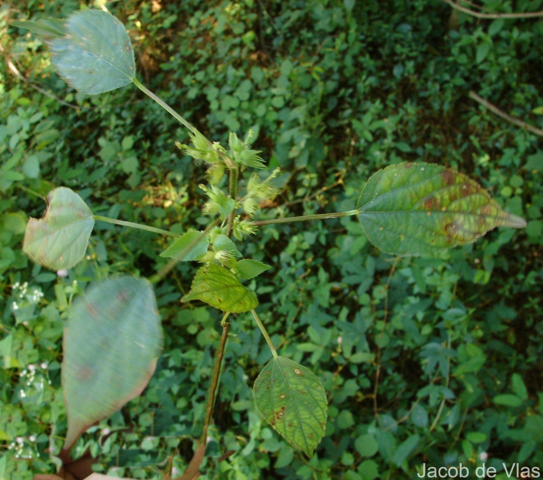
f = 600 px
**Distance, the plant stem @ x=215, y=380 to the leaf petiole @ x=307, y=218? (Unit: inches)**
3.9

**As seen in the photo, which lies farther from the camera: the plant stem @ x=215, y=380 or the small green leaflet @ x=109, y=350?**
plant stem

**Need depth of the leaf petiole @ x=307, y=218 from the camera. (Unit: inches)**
13.0

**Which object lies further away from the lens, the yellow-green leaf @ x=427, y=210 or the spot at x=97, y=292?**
yellow-green leaf @ x=427, y=210

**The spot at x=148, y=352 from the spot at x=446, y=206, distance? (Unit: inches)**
6.4

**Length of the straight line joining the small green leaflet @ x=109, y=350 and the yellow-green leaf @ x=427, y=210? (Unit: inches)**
6.7

